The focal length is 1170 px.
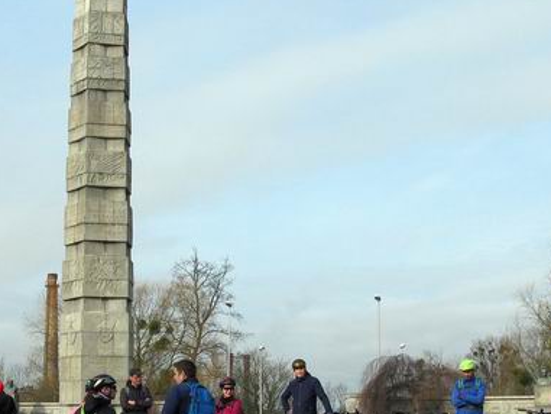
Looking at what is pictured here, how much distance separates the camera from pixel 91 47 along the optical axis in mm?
31031

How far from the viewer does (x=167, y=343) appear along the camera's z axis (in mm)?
66893

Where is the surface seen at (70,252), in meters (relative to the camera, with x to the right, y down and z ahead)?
(-5.51, 1.22, 31.34)

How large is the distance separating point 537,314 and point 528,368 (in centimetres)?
1169

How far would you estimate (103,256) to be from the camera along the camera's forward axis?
102 ft

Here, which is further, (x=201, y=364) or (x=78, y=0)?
(x=201, y=364)

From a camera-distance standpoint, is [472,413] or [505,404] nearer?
[472,413]

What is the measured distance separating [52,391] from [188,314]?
9.26 m

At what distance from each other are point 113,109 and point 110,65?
1.14 metres

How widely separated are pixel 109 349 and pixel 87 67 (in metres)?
7.48

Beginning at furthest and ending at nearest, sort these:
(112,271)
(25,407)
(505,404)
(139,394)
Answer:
(505,404) → (25,407) → (112,271) → (139,394)

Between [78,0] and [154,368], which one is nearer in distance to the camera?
[78,0]

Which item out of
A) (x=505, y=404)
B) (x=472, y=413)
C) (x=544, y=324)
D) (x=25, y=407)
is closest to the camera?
(x=472, y=413)

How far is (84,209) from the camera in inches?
1218

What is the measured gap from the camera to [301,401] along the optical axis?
1605 centimetres

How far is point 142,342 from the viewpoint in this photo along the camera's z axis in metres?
65.9

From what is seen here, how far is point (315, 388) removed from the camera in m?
16.1

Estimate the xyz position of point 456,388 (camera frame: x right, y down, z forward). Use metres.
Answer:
(2.33, 2.34, 15.08)

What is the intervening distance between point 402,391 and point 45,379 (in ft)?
99.4

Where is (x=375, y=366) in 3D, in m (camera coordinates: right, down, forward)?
(4.44, 7.11, 52.01)

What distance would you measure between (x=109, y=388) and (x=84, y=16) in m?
20.1

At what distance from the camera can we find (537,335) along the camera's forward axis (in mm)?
75191

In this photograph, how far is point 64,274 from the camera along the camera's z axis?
3174cm
